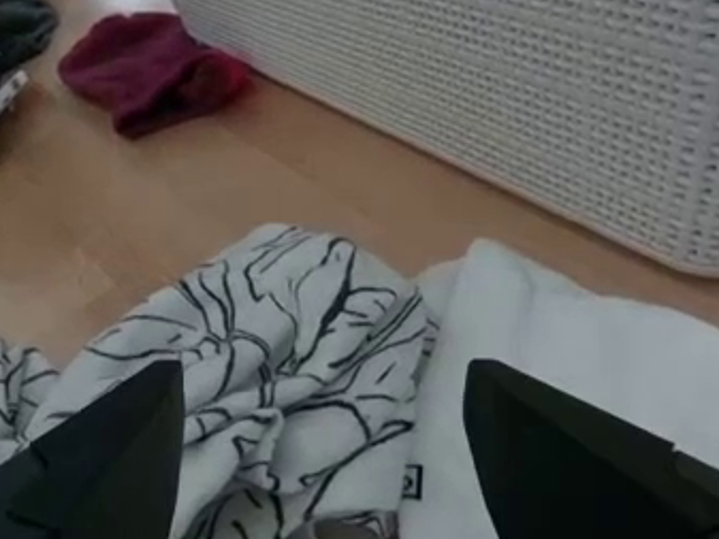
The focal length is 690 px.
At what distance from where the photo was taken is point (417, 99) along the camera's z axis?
0.856ft

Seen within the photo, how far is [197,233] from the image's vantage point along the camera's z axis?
0.276 m

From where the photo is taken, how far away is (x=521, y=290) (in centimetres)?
20.2

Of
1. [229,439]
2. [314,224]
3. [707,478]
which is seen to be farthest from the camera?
[314,224]

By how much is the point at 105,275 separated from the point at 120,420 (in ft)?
0.672

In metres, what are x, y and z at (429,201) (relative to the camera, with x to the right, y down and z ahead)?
(0.025, -0.025, 0.262)

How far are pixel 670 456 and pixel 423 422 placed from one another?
3.77 inches

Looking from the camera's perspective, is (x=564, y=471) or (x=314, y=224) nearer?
(x=564, y=471)

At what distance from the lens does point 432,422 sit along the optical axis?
0.564ft

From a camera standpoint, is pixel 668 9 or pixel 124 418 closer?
pixel 124 418

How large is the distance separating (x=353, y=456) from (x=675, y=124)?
0.369ft

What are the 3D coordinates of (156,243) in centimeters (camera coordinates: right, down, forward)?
(-8.3, -1.1, 27.7)

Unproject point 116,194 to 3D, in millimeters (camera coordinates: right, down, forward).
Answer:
(-113, -35, 310)

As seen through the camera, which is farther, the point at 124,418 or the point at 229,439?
the point at 229,439

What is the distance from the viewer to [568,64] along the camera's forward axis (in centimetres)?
19.5

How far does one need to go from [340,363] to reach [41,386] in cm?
11.1

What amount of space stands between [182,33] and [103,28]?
5.5 cm

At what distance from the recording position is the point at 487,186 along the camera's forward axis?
261mm

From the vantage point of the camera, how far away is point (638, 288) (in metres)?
0.215

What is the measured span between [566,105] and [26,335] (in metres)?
0.205

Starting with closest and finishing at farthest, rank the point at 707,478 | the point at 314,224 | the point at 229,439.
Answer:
the point at 707,478, the point at 229,439, the point at 314,224

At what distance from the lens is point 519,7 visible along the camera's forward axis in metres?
0.194

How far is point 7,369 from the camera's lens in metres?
0.212
